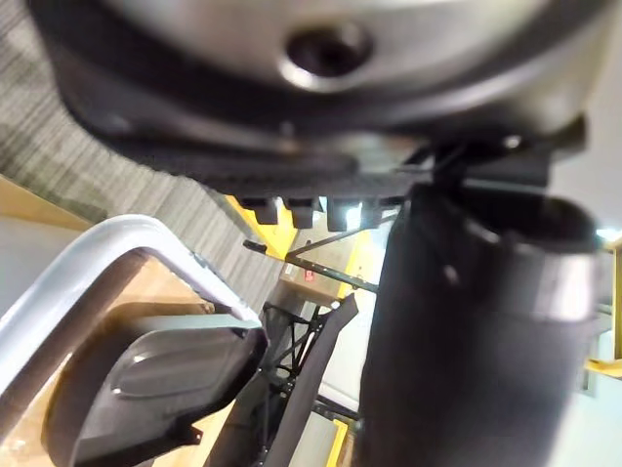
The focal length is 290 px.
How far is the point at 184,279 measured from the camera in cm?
37.1

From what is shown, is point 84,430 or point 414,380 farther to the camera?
point 84,430

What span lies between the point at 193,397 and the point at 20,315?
253 mm

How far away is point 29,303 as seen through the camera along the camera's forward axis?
222 millimetres

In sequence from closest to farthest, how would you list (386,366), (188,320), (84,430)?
(386,366)
(84,430)
(188,320)

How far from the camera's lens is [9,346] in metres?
0.21

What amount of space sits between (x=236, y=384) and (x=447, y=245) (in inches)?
20.86

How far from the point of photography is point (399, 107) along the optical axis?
0.04 metres

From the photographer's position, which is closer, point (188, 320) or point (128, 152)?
point (128, 152)

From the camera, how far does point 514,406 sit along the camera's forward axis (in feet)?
0.15

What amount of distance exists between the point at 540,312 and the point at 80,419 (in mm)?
317

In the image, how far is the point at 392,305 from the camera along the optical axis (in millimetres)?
60

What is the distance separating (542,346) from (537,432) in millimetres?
16

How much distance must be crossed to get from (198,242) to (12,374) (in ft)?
3.36

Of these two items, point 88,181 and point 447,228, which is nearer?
point 447,228

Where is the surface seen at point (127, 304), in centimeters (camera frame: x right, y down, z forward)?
(-17.0, 6.6, 27.6)

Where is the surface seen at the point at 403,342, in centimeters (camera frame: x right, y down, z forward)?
(1.9, 2.2, 5.8)

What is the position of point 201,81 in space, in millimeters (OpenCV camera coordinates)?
(-16, -23, 46)

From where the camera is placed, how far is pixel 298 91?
4.6 centimetres

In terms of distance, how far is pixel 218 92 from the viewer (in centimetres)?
4.6

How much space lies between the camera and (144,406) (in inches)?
12.70

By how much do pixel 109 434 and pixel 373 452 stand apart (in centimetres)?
34.7

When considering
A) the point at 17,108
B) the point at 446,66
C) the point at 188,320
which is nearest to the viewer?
the point at 446,66
